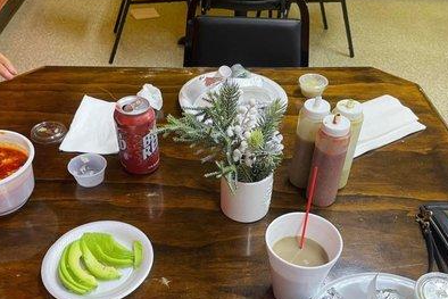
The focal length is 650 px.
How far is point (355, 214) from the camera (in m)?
0.994
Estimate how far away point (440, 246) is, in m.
0.949
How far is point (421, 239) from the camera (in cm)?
96.1
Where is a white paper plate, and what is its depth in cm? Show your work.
Pixel: (104, 287)
Opposite edges: (43, 283), (151, 249)
Span in the image = sqrt((151 - 43)^2 + (283 - 249)^2) = 113 px
Physical span ≈ 15.6 cm
Distance from the camera = focal length * physical span / span in the image = 650 * 15.6 / 113 = 89.7 cm
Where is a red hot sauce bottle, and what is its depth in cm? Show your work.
Pixel: (330, 158)
Opposite edges: (321, 206), (337, 114)
Span in the image = sqrt((337 - 321)^2 + (206 - 114)^2) = 93 px
Physical span ≈ 13.5 cm
Distance from the camera = focal length * physical span / span in the image = 650 * 13.5 / 93 = 94.4 cm
